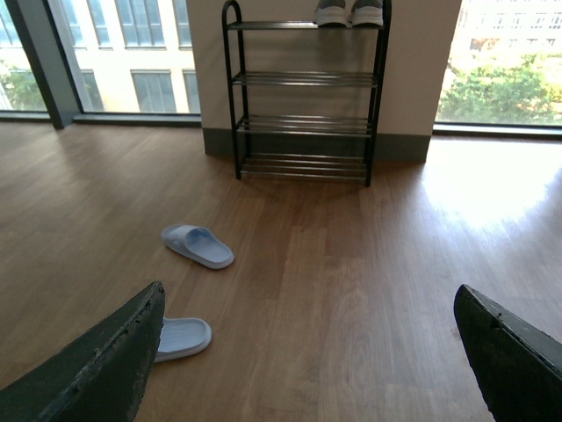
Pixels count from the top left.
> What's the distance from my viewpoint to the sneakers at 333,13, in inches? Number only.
41.0
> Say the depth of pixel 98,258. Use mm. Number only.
952
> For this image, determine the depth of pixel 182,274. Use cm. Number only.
89.0
